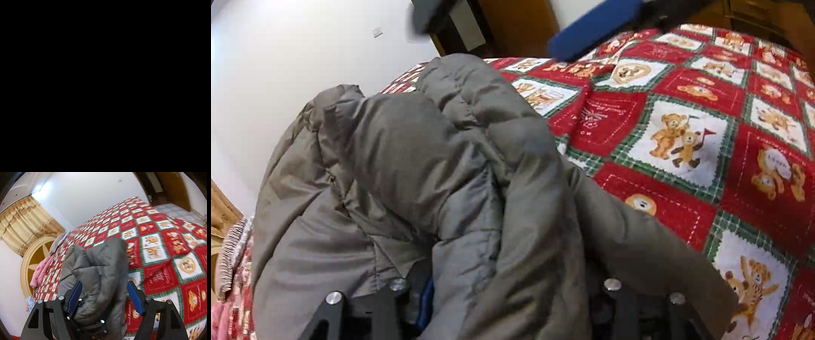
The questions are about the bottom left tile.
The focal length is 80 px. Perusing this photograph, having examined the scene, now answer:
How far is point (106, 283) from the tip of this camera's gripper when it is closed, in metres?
0.030

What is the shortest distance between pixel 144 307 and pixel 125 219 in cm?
54.0

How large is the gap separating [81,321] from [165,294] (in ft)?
0.680

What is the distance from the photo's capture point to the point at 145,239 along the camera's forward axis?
0.288 m

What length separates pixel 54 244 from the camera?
1.403 metres

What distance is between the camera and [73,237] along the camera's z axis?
1016 millimetres

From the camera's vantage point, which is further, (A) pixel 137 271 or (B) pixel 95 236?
(B) pixel 95 236

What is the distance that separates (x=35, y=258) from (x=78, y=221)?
5.679ft

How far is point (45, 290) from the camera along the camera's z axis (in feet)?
1.839

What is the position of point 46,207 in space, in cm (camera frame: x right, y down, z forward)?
(-176.5, -163.7, 152.9)

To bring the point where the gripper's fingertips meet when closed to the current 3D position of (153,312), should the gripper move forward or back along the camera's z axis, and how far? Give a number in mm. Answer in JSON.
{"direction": "back", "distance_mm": 78}

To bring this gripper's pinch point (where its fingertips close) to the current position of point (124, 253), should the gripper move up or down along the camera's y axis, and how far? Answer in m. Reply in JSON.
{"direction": "up", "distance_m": 0.056}

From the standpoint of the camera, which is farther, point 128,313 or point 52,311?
point 128,313

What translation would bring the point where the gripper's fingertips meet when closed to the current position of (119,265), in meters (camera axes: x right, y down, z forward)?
(0.035, -0.027, 0.052)

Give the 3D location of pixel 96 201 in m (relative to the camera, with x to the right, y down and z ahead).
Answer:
(-0.212, -1.617, 1.736)

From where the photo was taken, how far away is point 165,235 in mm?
233

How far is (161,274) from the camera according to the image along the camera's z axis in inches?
6.99

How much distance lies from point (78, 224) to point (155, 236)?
2.580 meters

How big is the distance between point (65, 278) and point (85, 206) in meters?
2.340

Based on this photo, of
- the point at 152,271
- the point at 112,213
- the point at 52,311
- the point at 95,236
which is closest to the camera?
the point at 52,311

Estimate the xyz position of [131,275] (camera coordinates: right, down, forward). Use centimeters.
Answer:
(8.5, 4.4, 23.5)

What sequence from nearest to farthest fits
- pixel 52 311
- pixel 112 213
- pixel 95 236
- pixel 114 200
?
1. pixel 52 311
2. pixel 95 236
3. pixel 112 213
4. pixel 114 200

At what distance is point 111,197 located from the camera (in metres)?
1.584

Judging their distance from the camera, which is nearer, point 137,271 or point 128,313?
point 128,313

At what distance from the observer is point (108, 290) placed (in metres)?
0.153

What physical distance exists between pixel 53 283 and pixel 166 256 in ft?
2.372

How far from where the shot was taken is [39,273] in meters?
0.859
